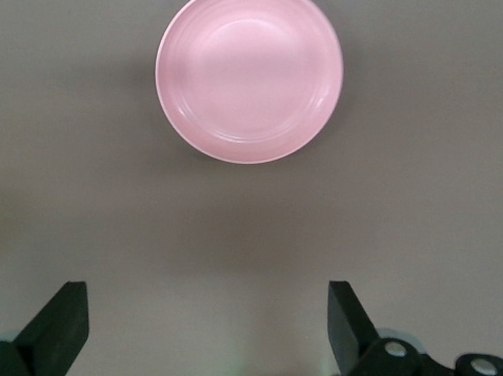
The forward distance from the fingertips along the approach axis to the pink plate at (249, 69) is 12 inches.
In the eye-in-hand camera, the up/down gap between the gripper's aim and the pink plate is 4 inches up.
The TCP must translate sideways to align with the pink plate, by 1 inch right.
